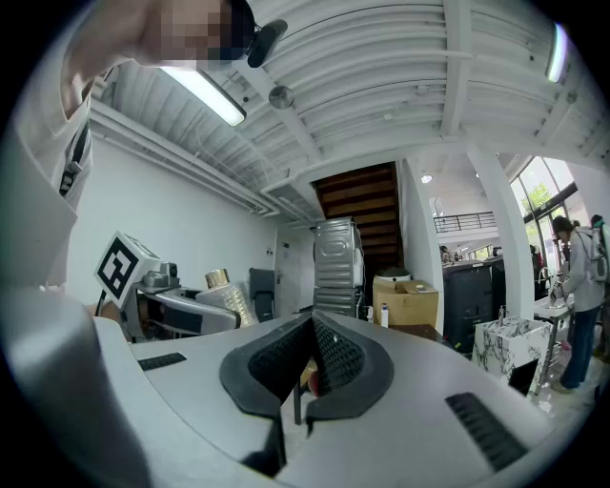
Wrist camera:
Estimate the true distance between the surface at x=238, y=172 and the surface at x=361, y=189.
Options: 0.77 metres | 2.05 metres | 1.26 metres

2.05 metres

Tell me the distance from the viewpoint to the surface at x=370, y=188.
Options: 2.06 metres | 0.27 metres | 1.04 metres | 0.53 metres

2.06 metres

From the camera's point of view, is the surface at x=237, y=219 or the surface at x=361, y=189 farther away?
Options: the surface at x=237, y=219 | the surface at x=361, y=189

the surface at x=237, y=219

